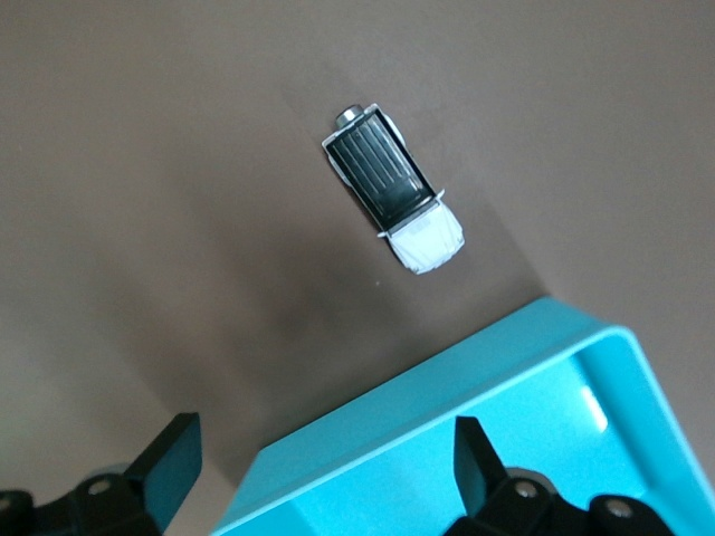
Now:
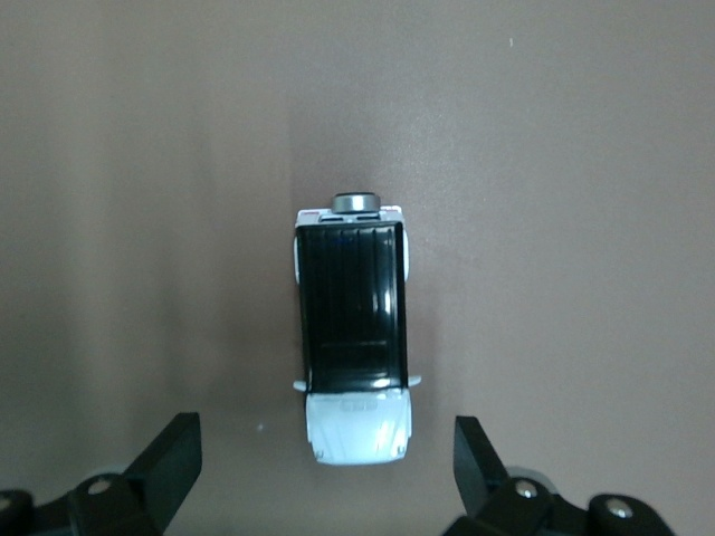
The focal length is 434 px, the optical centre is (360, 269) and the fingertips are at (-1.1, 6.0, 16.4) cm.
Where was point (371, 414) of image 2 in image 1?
[430, 227]
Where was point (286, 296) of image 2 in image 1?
[343, 194]
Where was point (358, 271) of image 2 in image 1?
[372, 150]
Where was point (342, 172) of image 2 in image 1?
[331, 106]
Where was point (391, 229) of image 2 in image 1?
[374, 116]
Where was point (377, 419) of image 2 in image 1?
[435, 228]
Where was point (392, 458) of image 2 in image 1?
[458, 247]
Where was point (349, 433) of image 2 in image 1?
[424, 246]
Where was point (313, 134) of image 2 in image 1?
[301, 96]
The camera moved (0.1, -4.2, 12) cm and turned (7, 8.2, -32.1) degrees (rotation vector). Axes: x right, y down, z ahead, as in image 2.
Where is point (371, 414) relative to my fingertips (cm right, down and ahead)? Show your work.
In image 1: (430, 227)
Lens distortion: small
With the camera's turn undone = (430, 227) rotated by (-7, -8.2, 32.1) degrees = (367, 304)
Parallax in y = 304 - 414 = -110 px
Pixels from centre = 304 - 269 = 35 px
Depth = (focal length * move down - pixels from centre * move ahead) / parallax = (434 * (-4.2) - 35 * 12) / (-110) = (-1822.8 - 420) / (-110) = -2242.8 / (-110) = 20.4 cm
Right of the camera = (x - centre x) * depth / focal length = (371 - 360) * 20.4 / 434 = 0.5 cm
Down from the camera = (y - centre y) * depth / focal length = (414 - 269) * 20.4 / 434 = 6.8 cm
From the fingertips = (right, down, depth) - fingertips = (0.5, 6.8, 20.4) - (-1.1, 6.0, 16.4) = (1.6, 0.8, 4.0) cm
Would closing now pinch that exact spot? no
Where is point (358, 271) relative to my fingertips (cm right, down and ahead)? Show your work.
In image 1: (372, 150)
Lens distortion: small
With the camera's turn undone = (372, 150) rotated by (-7, -8.2, 32.1) degrees = (359, 210)
Parallax in y = 210 - 271 = -61 px
Pixels from centre = 210 - 269 = -59 px
Depth = (focal length * move down - pixels from centre * move ahead) / parallax = (434 * (-4.2) - (-59) * 12) / (-61) = (-1822.8 - (-708)) / (-61) = -1114.8 / (-61) = 18.3 cm
Right of the camera = (x - centre x) * depth / focal length = (358 - 360) * 18.3 / 434 = -0.1 cm
Down from the camera = (y - centre y) * depth / focal length = (271 - 269) * 18.3 / 434 = 0.1 cm
From the fingertips = (right, down, depth) - fingertips = (-0.1, 0.1, 18.3) - (-1.1, 6.0, 16.4) = (1.0, -5.9, 1.9) cm
Would closing now pinch that exact spot? no
